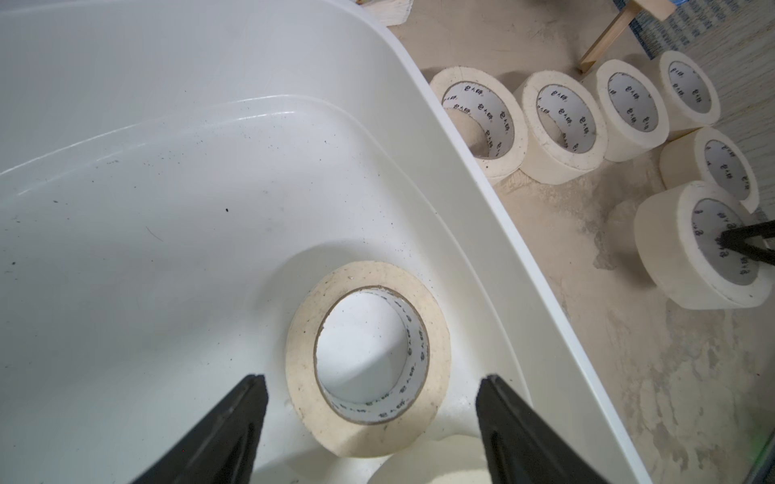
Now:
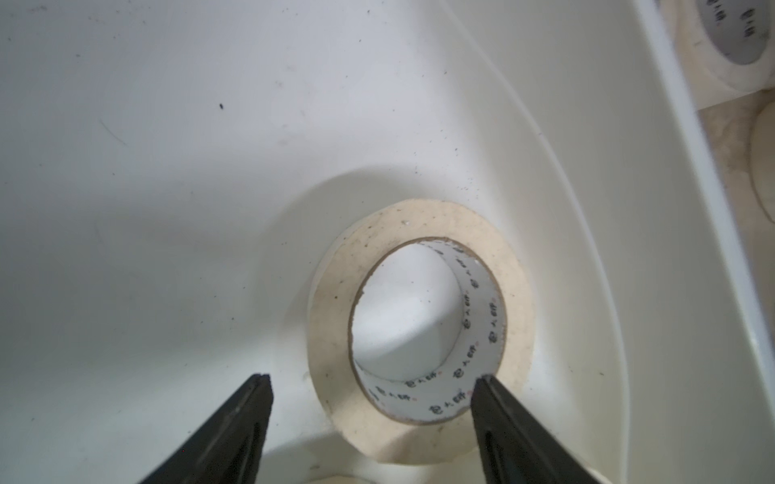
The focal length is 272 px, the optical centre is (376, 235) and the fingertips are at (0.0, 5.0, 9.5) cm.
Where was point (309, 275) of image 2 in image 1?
[288, 322]
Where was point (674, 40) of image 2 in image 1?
[528, 145]
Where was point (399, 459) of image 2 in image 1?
[355, 452]
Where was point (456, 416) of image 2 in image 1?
[397, 417]
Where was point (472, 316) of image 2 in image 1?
[412, 344]
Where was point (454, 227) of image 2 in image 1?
[384, 278]
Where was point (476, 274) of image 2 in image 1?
[407, 310]
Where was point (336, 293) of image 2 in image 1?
[304, 329]
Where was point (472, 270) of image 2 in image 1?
[404, 308]
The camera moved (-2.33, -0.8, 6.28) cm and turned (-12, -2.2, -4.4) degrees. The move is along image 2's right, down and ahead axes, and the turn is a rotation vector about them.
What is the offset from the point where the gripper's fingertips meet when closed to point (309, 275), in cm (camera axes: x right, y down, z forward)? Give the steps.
Same point in image 1: (288, 322)
Lens distortion: small, but non-square pixels can throw off triangulation
Estimated depth ≈ 14.2 cm
Right of the camera = (x - centre x) × depth / focal length = (309 - 376) × 14.2 / 272 = -3.5 cm
Down from the camera = (y - centre y) × depth / focal length = (275 - 235) × 14.2 / 272 = 2.1 cm
Offset = (right, down, depth) - fingertips = (-3.5, 2.1, 14.2) - (0.0, 5.0, 9.5) = (-3.5, -2.9, 4.7) cm
Is that point where the fingertips would close? no
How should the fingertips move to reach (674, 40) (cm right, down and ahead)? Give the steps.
Same point in image 1: (528, 145)
Lens distortion: small
Without the rotation = (528, 145) rotated by (12, 2.2, 4.4) degrees = (567, 87)
Disparity in x = 567 - 674 = -107 px
Pixels from centre = 567 - 376 = 191 px
Depth = (focal length × move right - pixels from centre × move ahead) / disparity = (272 × (-2.33) - 191 × 6.28) / (-107) = (-633.76 - 1199.48) / (-107) = -1833.24 / (-107) = 17.1 cm
Right of the camera ≈ 18.9 cm
Down from the camera ≈ -11.5 cm
Offset = (right, down, depth) - fingertips = (18.9, -11.5, 17.1) - (0.0, 5.0, 9.5) = (18.9, -16.5, 7.6) cm
Is that point where the fingertips would close? no
